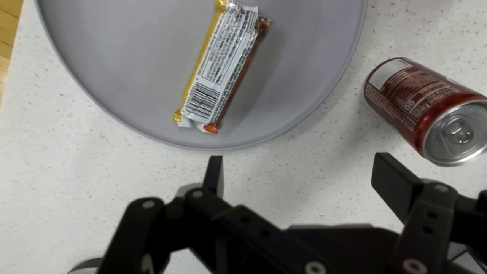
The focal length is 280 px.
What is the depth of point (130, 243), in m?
0.09
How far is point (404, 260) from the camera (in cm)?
7.0
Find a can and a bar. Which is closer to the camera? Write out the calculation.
Can: at (422, 102), depth ≈ 20.2 cm
Bar: at (221, 68), depth ≈ 23.6 cm
Depths: 20.2 < 23.6
Closer to the camera: can
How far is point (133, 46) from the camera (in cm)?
25.0
